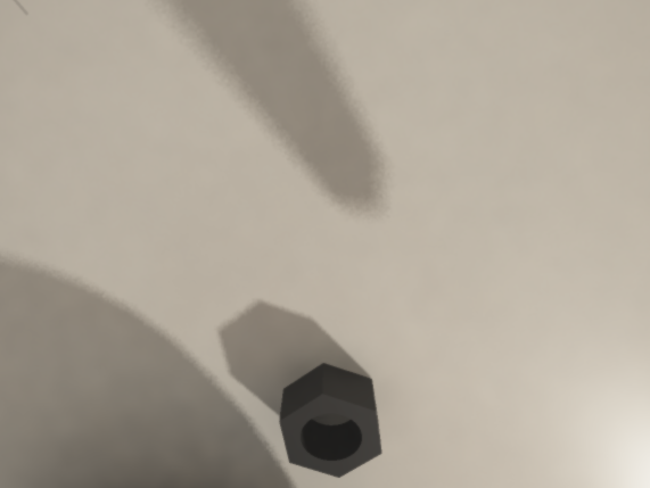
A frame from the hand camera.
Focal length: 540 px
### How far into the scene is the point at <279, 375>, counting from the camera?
11.4 cm

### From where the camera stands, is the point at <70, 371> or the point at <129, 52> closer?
the point at <129, 52>

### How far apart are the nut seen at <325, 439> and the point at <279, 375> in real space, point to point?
1.7 cm

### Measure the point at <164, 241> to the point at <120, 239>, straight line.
0.9 cm

